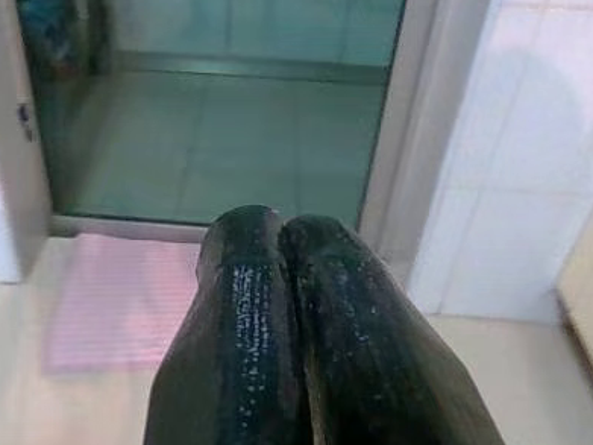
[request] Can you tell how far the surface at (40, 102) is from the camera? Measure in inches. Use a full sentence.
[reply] The surface at (40, 102) lies at roughly 38.5 in from the camera.
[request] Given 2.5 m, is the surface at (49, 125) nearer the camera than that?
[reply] Yes
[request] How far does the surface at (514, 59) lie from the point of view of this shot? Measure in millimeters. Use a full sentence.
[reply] The distance between the lens and the surface at (514, 59) is 763 mm.
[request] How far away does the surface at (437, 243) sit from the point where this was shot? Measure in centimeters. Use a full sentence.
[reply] The camera sees the surface at (437, 243) at a depth of 94.6 cm.
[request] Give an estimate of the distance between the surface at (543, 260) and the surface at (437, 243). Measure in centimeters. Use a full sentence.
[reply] The surface at (543, 260) and the surface at (437, 243) are 15.7 cm apart.
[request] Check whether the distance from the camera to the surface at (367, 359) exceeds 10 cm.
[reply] No
